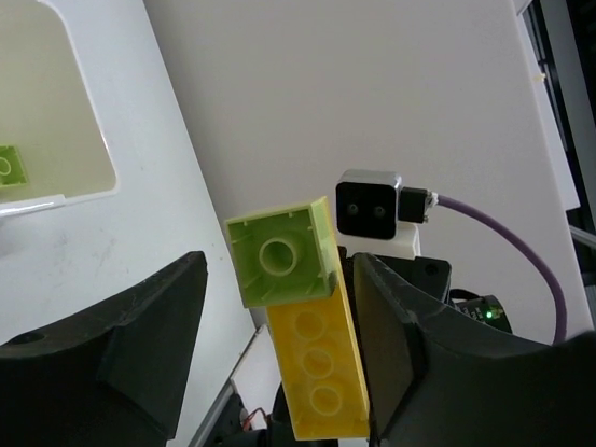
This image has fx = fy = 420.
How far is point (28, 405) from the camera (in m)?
0.05
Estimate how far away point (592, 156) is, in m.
3.77
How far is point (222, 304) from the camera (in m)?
0.63
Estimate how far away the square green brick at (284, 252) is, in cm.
14.3
